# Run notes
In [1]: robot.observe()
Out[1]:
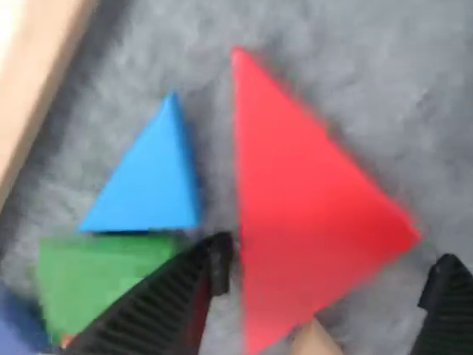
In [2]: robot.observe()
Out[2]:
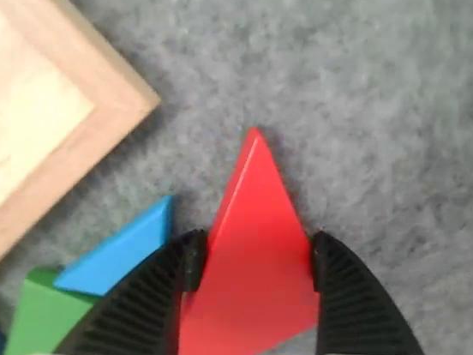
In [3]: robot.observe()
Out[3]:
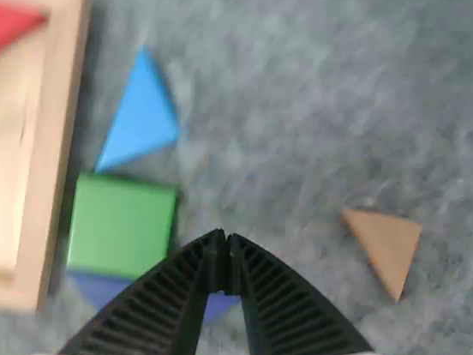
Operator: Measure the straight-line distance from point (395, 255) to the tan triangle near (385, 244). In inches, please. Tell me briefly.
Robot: 0.3 in
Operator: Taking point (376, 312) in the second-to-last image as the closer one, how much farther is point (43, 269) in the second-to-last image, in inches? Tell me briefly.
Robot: Looks like 1.4 in.
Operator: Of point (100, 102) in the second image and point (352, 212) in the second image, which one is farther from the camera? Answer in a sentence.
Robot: Point (352, 212) in the second image is further.
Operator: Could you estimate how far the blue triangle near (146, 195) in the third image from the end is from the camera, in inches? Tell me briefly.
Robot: 3.9 in, roughly.
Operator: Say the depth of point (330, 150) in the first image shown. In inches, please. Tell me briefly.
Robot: 3.7 in, roughly.
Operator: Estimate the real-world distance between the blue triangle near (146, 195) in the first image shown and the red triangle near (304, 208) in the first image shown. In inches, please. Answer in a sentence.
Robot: It comes to 1.6 in.
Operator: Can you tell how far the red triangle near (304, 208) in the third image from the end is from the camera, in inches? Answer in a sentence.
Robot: The depth is 4.0 in.
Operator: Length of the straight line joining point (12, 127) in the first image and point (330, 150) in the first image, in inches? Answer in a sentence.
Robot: They're about 3.0 in apart.
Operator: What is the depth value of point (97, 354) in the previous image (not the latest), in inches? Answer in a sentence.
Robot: It's roughly 3.1 in from the lens.
